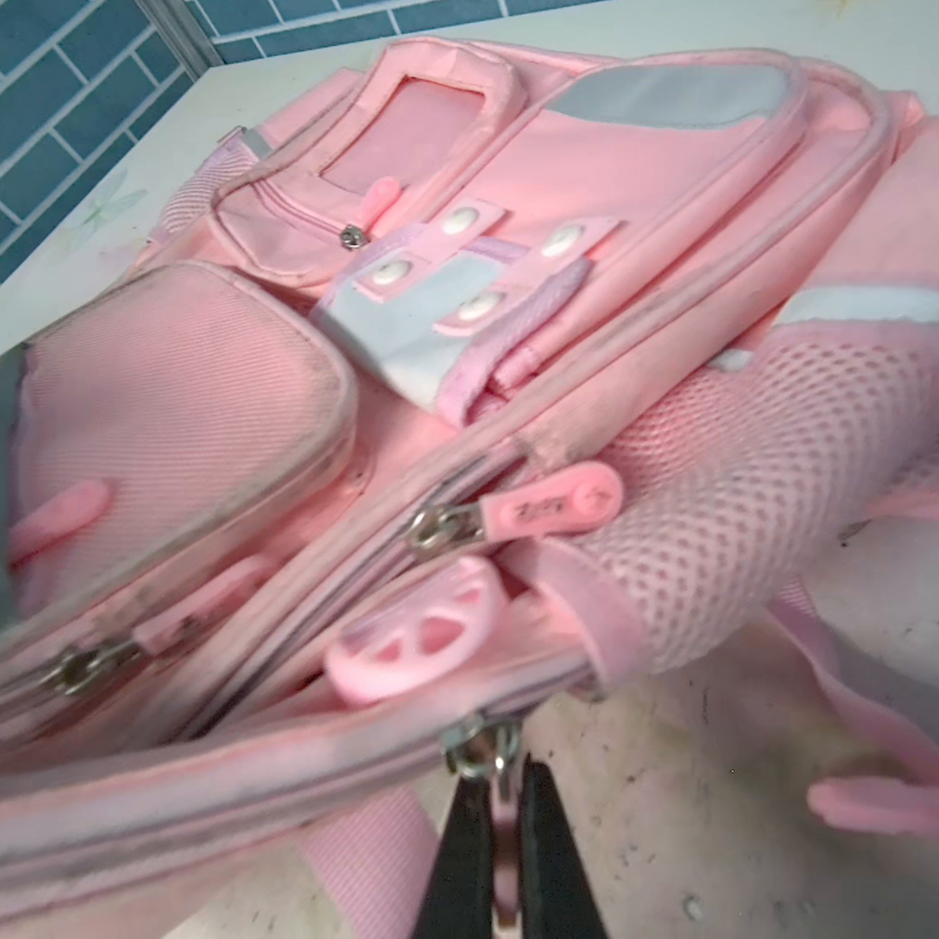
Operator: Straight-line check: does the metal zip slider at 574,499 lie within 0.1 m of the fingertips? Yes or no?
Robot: Yes.
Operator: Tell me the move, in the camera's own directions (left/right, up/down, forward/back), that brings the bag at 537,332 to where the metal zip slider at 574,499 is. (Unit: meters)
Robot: 0.00 m to the right, 0.03 m down and 0.03 m back.
